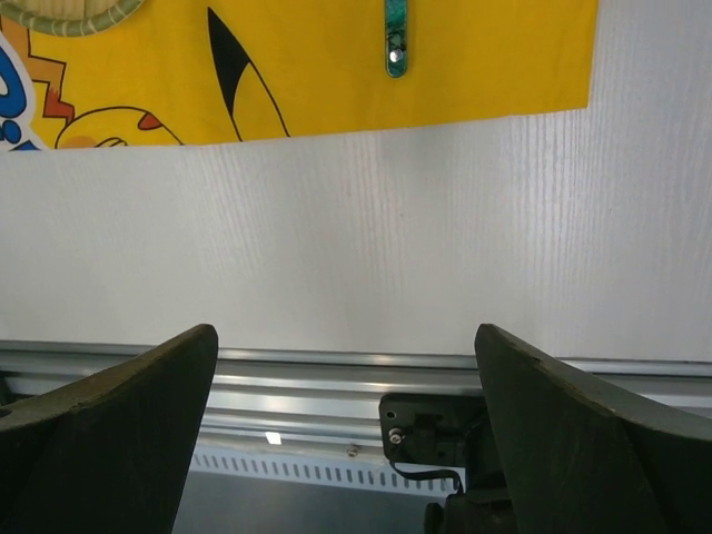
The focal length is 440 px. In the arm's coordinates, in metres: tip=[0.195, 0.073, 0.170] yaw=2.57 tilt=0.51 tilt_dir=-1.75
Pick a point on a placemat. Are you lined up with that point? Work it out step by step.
Placemat: at (334, 67)
Where the gripper would land: (398, 208)
Error right in the image: about -0.043 m
Error up in the image: about 0.087 m
Image right, in the arm's axes = (cos(yaw), sin(yaw)) = (cos(2.57), sin(2.57)) = (-0.841, 0.541)
Image up, in the arm's axes = (-sin(yaw), cos(yaw)) = (-0.541, -0.841)
Move = error right * image right + error up * image up = -0.043 * (-0.841, 0.541) + 0.087 * (-0.541, -0.841) = (-0.011, -0.096) m
Goal = tip + move = (0.195, 0.073) + (-0.011, -0.096) = (0.184, -0.023) m
Length of the move = sqrt((-0.011)^2 + (-0.096)^2) = 0.097 m
Lined up (within 0.02 m)? 0.097 >= 0.02, so no
